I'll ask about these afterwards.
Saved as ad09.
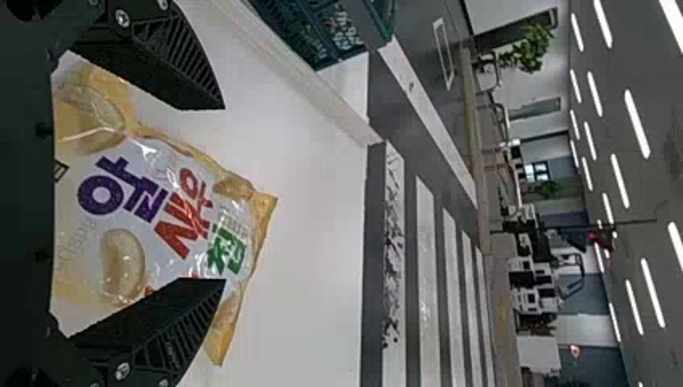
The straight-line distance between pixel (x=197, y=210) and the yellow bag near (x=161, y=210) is 0.03m.
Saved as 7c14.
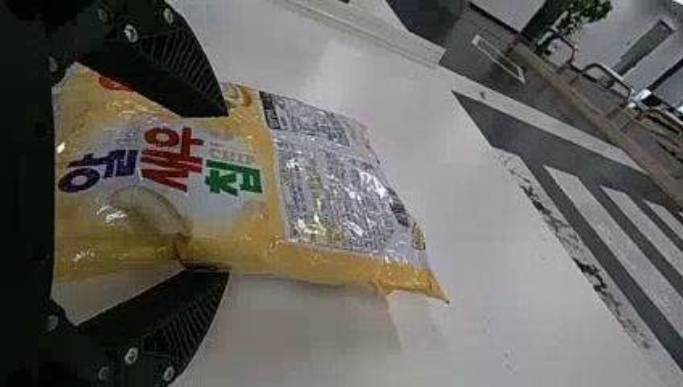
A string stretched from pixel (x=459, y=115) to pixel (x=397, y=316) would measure 0.45m.
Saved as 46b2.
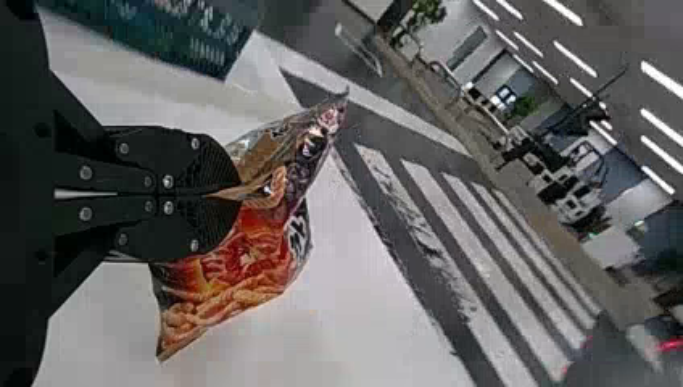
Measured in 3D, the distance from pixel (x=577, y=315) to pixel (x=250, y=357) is 4.75m.
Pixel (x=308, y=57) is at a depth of 3.87m.
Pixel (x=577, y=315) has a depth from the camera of 4.00m.
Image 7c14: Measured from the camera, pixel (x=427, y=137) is 0.49m away.
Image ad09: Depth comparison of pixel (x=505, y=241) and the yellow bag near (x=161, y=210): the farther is pixel (x=505, y=241).
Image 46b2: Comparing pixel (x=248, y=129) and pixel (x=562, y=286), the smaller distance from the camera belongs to pixel (x=248, y=129).
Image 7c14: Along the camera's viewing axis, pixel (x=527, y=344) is 0.30m out.
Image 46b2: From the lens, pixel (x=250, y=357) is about 0.34m away.
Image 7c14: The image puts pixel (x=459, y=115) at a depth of 0.61m.
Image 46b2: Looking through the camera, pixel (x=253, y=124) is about 0.63m away.
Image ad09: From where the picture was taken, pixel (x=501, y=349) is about 6.04m away.
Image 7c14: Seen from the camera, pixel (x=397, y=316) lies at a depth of 0.25m.
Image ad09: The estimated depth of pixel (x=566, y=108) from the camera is 12.77m.
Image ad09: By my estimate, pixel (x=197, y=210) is 0.30m from the camera.
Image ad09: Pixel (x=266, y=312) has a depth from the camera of 0.44m.
